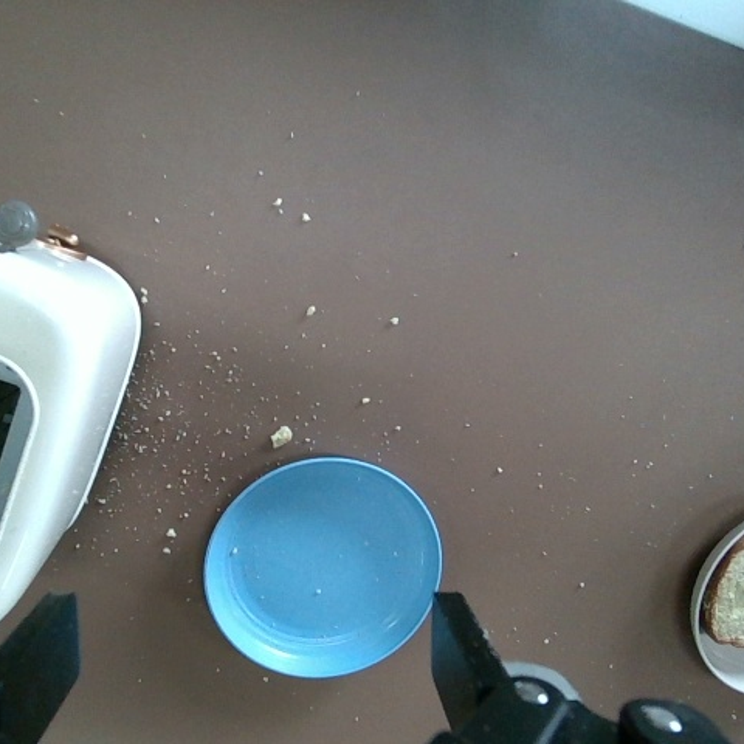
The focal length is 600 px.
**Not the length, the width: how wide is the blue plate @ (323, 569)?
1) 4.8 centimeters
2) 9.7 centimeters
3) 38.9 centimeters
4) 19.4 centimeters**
4

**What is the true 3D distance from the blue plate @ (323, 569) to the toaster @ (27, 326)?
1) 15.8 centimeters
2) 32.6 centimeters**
2

